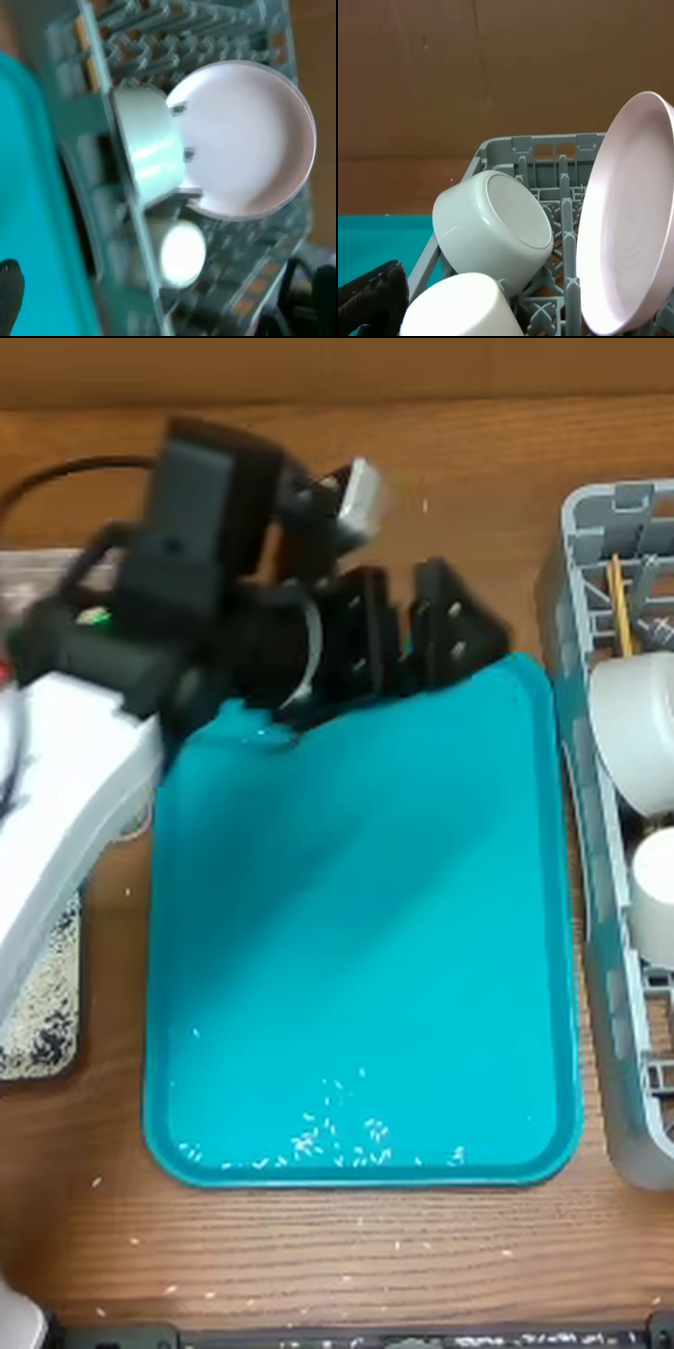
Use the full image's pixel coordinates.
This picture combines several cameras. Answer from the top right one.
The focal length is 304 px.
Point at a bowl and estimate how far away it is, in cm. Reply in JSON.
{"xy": [496, 224], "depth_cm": 23.0}
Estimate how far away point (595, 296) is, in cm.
26.2
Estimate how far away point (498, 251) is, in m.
0.227
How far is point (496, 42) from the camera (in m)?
0.535
